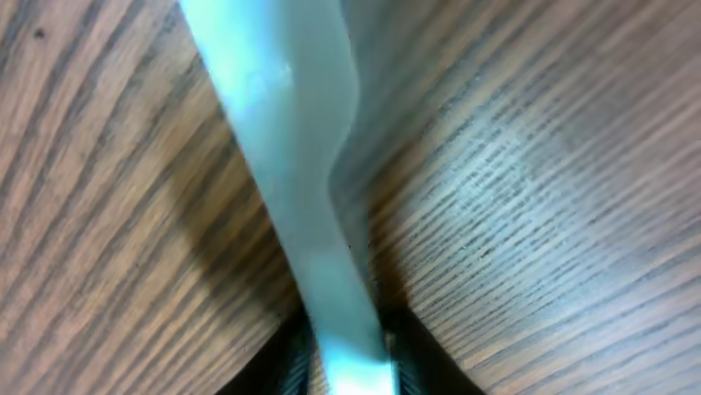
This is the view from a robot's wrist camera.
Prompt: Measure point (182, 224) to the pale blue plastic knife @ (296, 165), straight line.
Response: about 3.0cm

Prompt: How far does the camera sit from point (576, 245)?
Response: about 8.2cm

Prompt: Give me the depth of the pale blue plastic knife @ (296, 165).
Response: about 7.0cm

